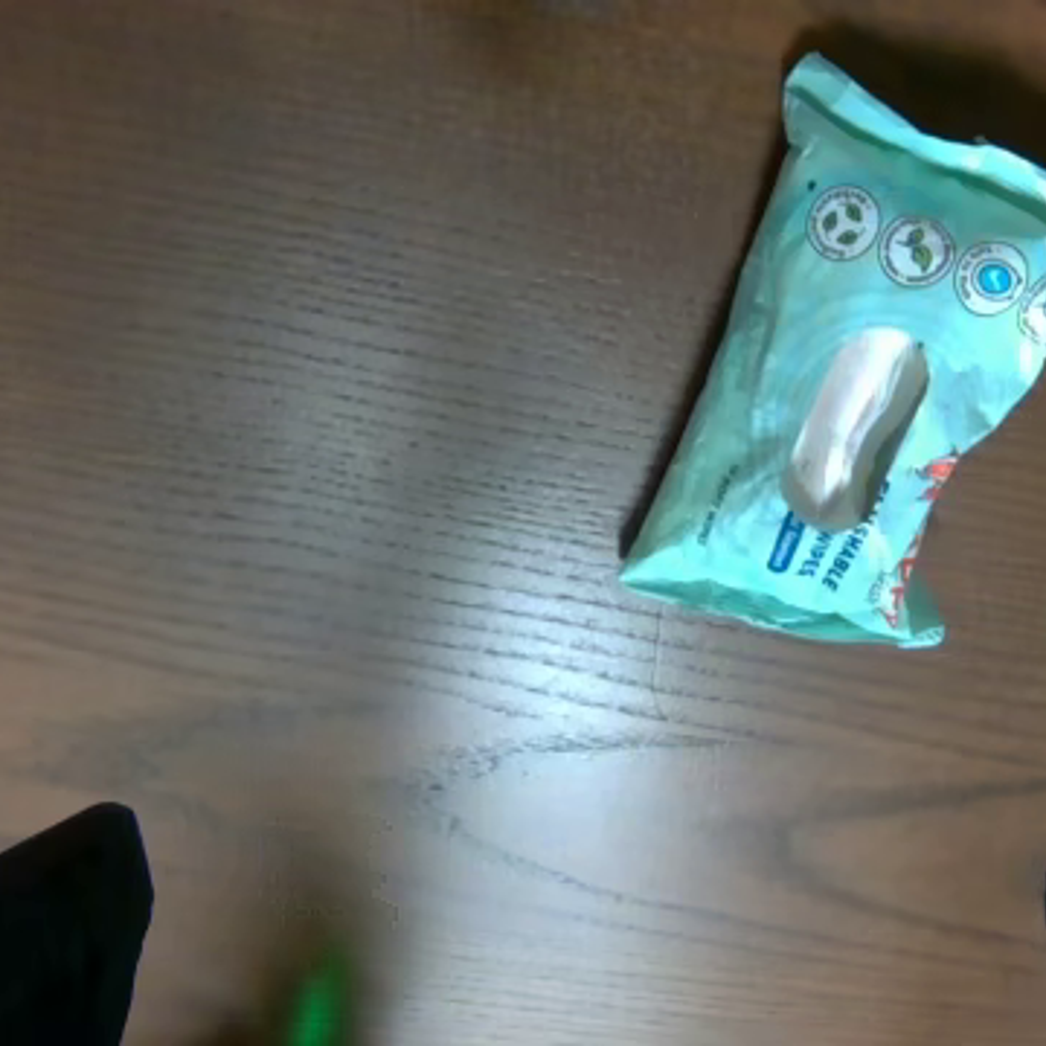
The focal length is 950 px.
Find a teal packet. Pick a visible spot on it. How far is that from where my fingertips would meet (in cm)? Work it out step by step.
Where the fingertips would meet: at (587, 859), depth ≈ 9.5 cm
Teal packet: at (942, 262), depth ≈ 18.1 cm
Forward = object depth - fingertip depth = 18.1 - 9.5 = 8.6 cm
Right of the fingertips ≈ 6.7 cm
Down from the fingertips ≈ -8.4 cm
Total distance = √(forward² + right² + down²) = √(8.6² + 6.7² + (-8.4)²) = 13.8 cm
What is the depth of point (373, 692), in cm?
27.1
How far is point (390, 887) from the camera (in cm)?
30.9
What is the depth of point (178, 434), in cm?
23.1
